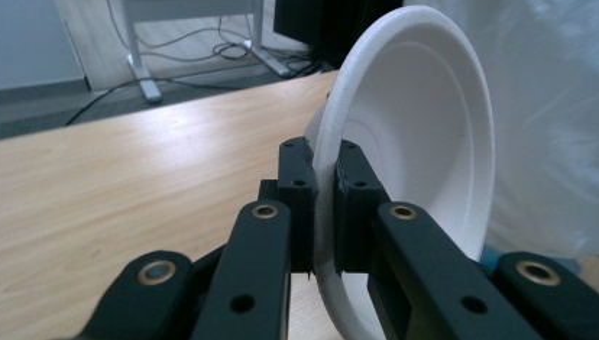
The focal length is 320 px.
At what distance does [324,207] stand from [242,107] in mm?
393

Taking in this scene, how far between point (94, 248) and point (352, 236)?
273 millimetres

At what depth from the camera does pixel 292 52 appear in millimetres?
2144

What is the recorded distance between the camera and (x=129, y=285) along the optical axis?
0.056 metres

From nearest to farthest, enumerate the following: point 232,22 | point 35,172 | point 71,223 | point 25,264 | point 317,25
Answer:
1. point 25,264
2. point 71,223
3. point 35,172
4. point 317,25
5. point 232,22

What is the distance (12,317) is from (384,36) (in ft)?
0.998

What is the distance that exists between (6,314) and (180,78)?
1.680 m

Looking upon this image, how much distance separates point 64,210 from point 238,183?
167 millimetres

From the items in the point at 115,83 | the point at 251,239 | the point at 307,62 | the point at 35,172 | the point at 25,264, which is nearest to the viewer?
the point at 251,239

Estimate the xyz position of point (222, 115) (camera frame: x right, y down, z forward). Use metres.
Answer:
(-0.109, -0.078, 0.443)

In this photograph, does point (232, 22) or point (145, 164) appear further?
point (232, 22)

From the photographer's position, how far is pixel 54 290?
241 millimetres

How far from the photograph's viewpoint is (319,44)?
6.194 feet

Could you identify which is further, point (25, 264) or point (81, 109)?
point (81, 109)

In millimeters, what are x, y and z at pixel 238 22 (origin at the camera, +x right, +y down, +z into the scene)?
(-475, -1141, 2411)

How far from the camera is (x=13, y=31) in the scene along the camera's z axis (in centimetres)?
123.4

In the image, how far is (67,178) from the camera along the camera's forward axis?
1.060 ft

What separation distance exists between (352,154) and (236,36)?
238.3 centimetres

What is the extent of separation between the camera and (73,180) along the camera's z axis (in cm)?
32.3

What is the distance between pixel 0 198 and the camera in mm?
295

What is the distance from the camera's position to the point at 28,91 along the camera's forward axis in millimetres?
1376

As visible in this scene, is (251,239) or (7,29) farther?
(7,29)

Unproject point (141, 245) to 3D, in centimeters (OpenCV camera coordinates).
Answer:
(-14.2, 6.7, 27.9)
